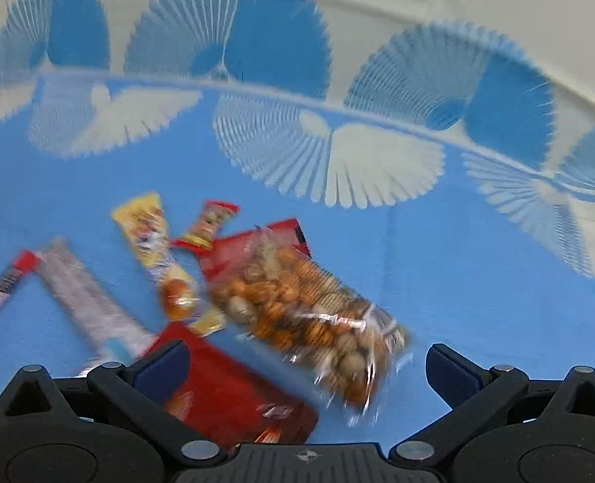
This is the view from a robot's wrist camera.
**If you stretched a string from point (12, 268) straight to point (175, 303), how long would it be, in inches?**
6.2 in

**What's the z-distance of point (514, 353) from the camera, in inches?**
8.9 in

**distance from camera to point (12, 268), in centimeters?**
23.1 cm

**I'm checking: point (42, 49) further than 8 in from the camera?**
yes

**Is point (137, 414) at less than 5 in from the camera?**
yes

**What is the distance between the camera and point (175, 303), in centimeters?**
22.1 cm

